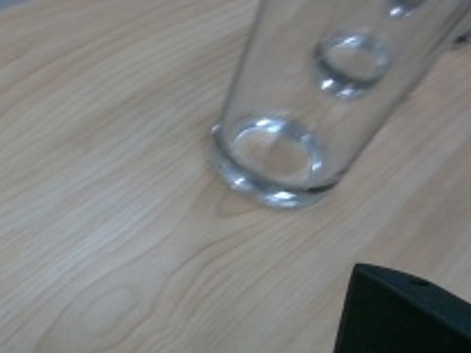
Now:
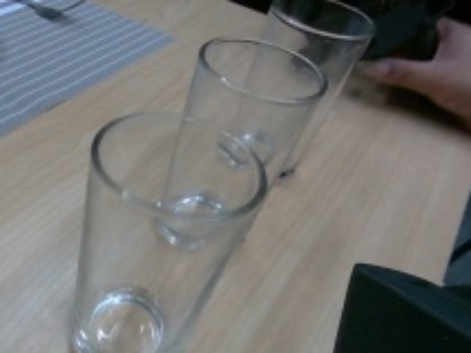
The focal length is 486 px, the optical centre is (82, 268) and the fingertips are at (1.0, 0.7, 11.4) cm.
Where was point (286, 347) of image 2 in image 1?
[462, 204]
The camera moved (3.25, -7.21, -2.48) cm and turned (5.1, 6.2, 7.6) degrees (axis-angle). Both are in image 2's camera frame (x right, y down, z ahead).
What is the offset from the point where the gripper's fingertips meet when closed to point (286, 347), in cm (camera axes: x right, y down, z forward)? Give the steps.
Match in image 1: (462, 204)
Lens distortion: small
Corrected for the turn = (462, 204) rotated by (-5.1, -6.2, -7.6) degrees = (372, 208)
Shift in y = 208 - 347 = -139 px
Pixels from centre = 208 - 268 = -60 px
Depth = (focal length · move down - pixels from centre · move ahead) / shift = (486 · (-7.21) - (-60) · (-2.48)) / (-139) = (-3504.06 - 148.8) / (-139) = -3652.86 / (-139) = 26.3 cm
Right of the camera = (x - centre x) · depth / focal length = (286 - 82) · 26.3 / 486 = 11.0 cm
Down from the camera = (y - centre y) · depth / focal length = (347 - 268) · 26.3 / 486 = 4.3 cm
Offset = (right, down, depth) - fingertips = (11.0, 4.3, 26.3) - (1.0, 0.7, 11.4) = (10.0, 3.6, 14.9) cm
Between the fingers? no
